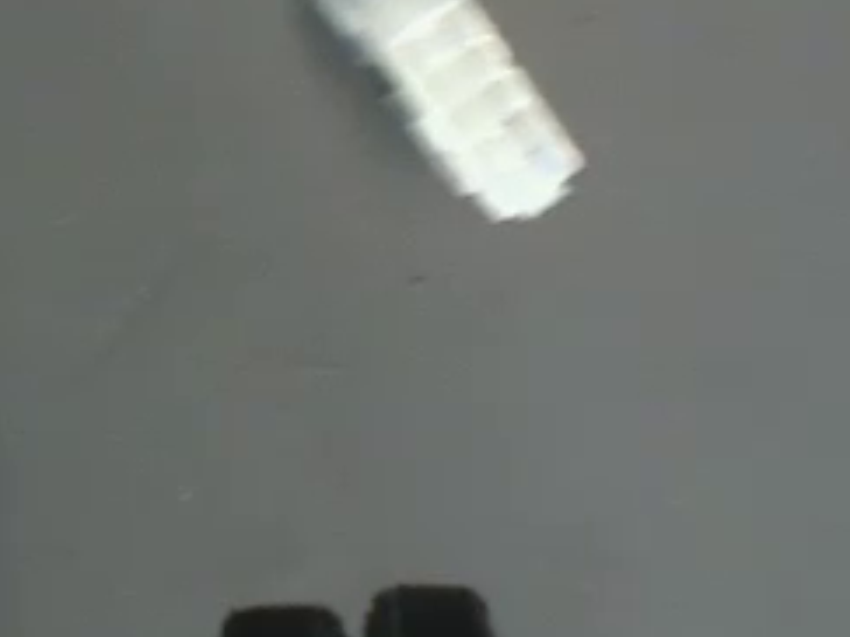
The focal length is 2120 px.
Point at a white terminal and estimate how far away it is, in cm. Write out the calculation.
Position in the image: (400, 12)
Edge pixels: (407, 118), (506, 45)
Apparent size = √((506 - 407)² + (118 - 45)²) = 123 px
Actual size ≈ 1.2 cm
Distance from the camera = focal length × actual size / apparent size = 2120 × 1.2 / 123 = 20.7 cm
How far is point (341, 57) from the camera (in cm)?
22.1
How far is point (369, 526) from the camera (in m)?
0.237
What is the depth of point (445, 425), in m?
0.236
